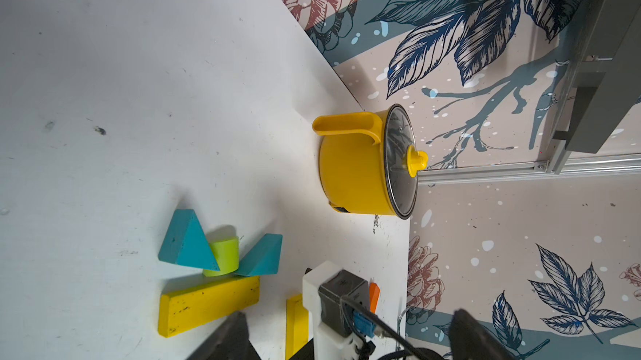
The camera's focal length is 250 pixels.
**Camera distance of the yellow pot near [372, 161], in millimeters?**
341

**What advance is still needed to bring the fingertips level with the yellow block near [193, 307], in millimeters?**
80

**The distance from the gripper fingertips to the teal triangle near [185, 249] is what, in millimeters?**
163

